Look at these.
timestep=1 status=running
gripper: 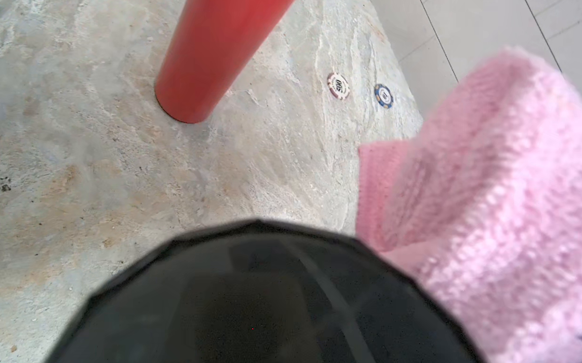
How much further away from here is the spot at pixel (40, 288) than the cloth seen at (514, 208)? 14.0 centimetres.
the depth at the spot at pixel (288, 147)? 38.6 centimetres.
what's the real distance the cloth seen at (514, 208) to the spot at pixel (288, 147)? 31.7 centimetres.
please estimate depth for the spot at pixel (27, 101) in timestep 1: 23.9 centimetres.
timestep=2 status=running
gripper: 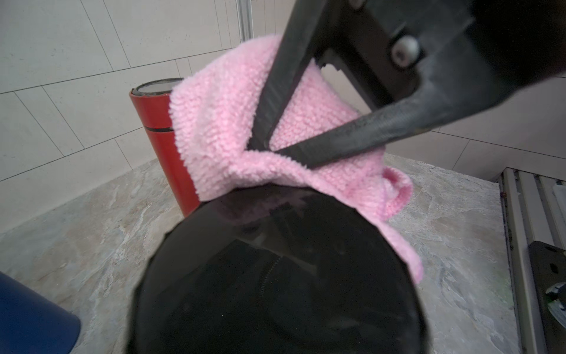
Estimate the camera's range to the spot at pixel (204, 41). 54.7 centimetres.
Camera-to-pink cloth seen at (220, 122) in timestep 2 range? 6.9 centimetres.
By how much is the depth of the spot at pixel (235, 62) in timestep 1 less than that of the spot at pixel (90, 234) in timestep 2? 10.4 centimetres.
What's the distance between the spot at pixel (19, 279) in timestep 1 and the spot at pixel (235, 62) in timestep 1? 21.8 centimetres.
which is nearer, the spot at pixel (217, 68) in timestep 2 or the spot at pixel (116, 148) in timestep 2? The spot at pixel (217, 68) in timestep 2.
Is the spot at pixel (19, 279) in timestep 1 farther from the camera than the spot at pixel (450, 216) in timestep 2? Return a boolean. False
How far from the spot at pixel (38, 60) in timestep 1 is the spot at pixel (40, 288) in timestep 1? 18.0 centimetres.
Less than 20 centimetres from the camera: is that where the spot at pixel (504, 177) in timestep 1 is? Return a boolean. True
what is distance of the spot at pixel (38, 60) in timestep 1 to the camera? 25.1 centimetres.
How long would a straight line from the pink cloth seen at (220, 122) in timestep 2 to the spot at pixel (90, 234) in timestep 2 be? 42.5 centimetres.
